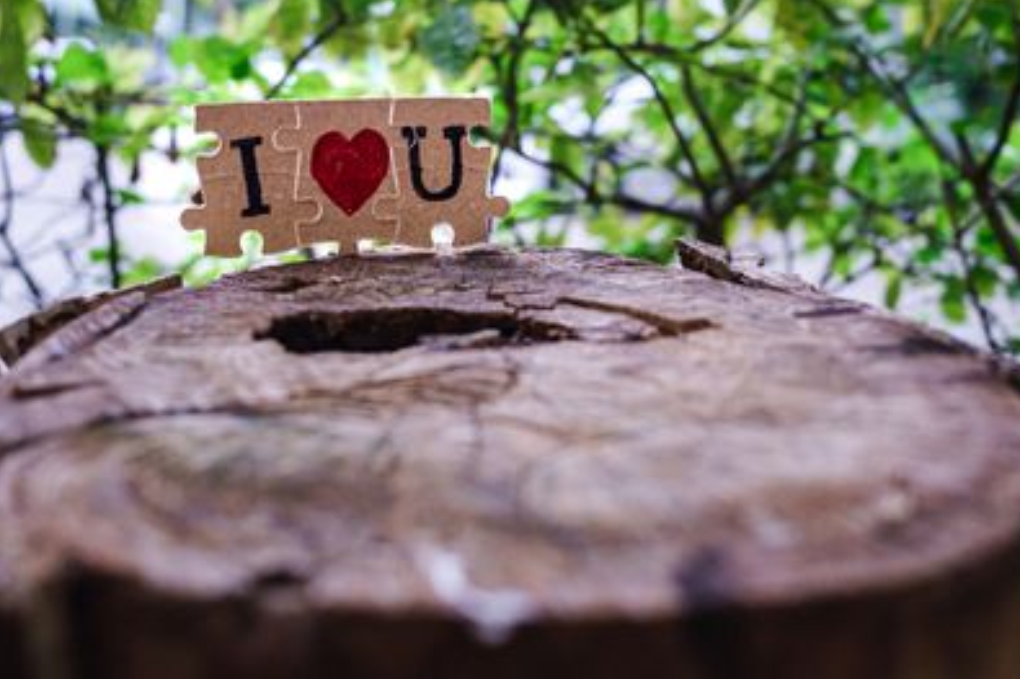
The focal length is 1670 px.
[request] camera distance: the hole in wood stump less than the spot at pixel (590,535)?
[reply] No
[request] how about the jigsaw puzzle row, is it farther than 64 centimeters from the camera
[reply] No
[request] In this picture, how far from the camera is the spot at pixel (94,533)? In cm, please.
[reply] 23.9 centimeters
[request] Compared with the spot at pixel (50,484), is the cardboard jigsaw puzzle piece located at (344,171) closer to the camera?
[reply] No
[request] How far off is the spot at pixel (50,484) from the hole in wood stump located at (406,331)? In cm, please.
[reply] 9.2 centimeters
